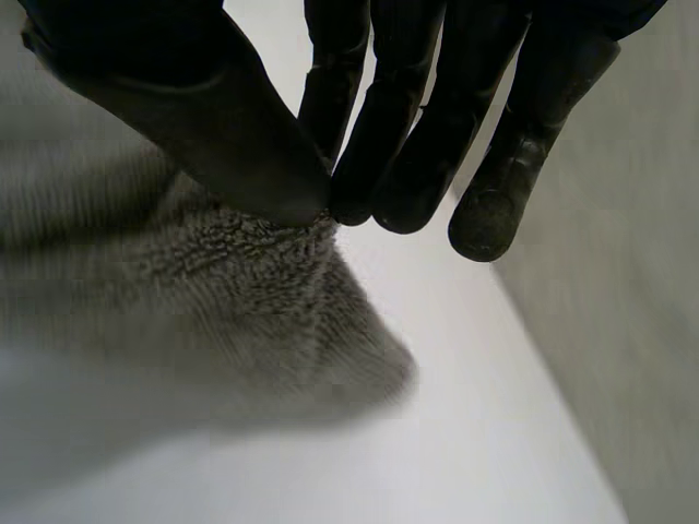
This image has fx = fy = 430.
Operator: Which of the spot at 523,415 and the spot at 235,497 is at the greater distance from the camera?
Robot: spot at 523,415
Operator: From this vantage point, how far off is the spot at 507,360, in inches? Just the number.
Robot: 21.8
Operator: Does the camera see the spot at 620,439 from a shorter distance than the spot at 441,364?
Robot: No
